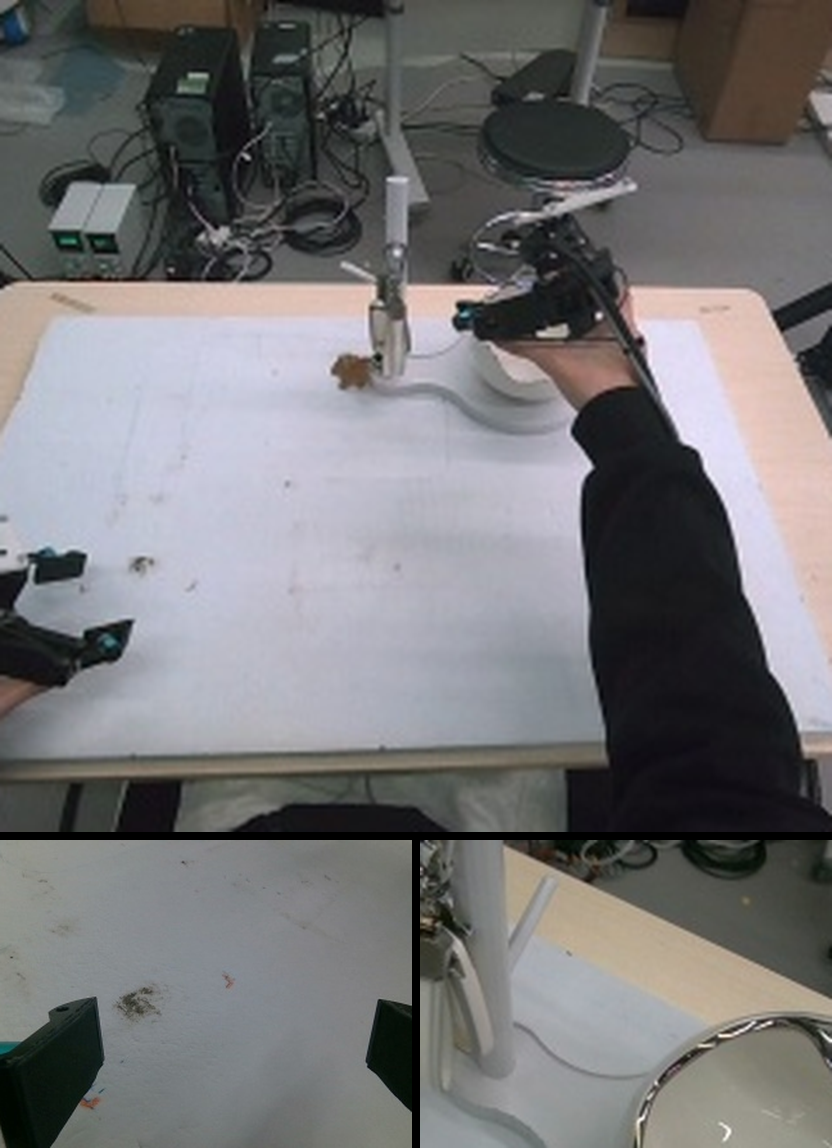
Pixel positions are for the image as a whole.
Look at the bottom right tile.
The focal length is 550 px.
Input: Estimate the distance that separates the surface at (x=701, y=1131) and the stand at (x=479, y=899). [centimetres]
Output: approx. 14 cm
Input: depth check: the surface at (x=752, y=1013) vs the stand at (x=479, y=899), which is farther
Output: the surface at (x=752, y=1013)
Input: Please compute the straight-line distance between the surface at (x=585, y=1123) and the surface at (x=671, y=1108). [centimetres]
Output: approx. 7 cm
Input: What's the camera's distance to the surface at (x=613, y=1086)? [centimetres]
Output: approx. 30 cm
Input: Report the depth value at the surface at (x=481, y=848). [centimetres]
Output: approx. 18 cm
